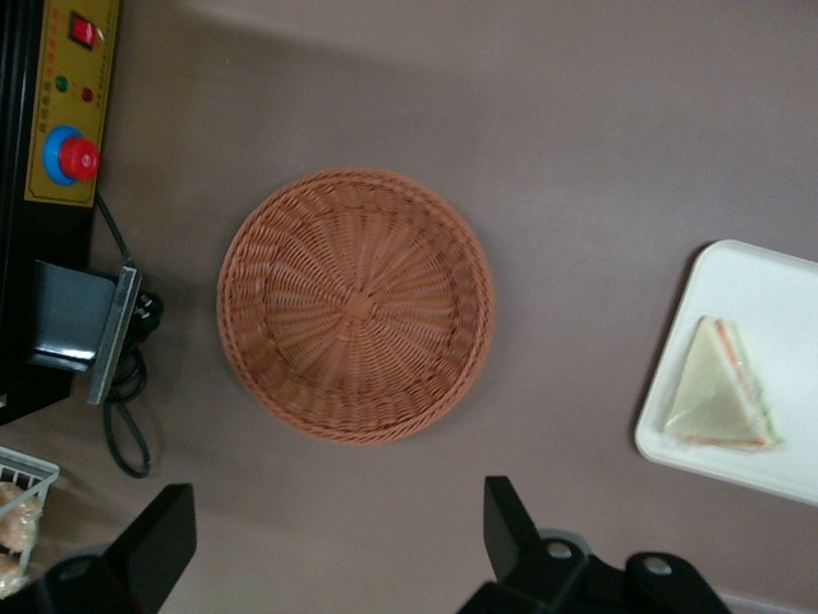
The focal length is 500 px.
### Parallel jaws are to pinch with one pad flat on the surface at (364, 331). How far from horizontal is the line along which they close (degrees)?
89

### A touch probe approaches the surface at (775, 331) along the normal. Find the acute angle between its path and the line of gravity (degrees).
0

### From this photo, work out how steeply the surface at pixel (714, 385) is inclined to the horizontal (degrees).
1

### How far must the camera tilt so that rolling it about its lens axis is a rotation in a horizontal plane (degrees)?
8

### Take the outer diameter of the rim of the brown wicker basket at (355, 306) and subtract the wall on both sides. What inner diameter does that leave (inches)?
11

